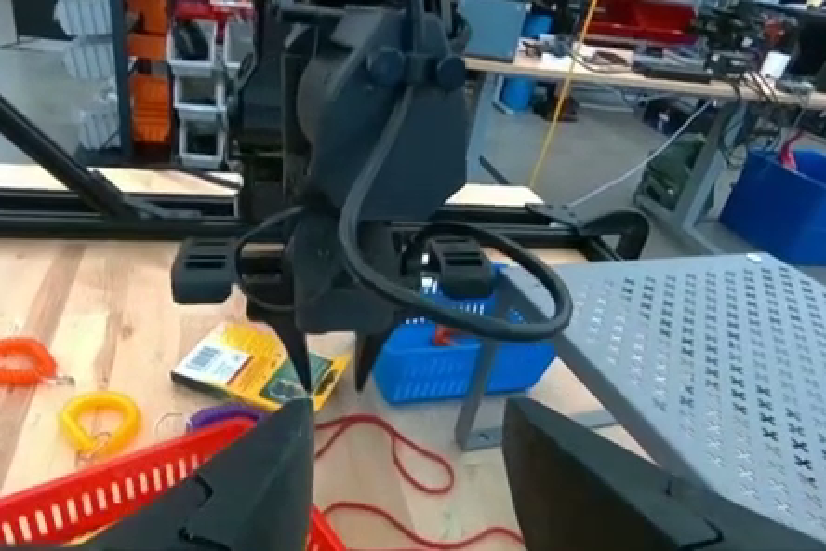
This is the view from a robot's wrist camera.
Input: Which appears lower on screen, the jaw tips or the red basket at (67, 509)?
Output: The red basket at (67, 509) is lower in the image.
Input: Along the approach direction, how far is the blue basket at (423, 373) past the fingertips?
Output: Approx. 28.7 cm.
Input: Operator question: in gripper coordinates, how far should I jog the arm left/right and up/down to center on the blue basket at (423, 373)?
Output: Go 4.1 cm right and 12.9 cm down.
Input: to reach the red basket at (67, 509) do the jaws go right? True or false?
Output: False
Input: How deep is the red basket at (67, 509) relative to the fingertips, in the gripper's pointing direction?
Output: About 14.0 cm, forward only.
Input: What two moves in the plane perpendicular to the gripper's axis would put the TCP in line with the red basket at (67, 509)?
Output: Shift 14.6 cm left and 13.0 cm down.
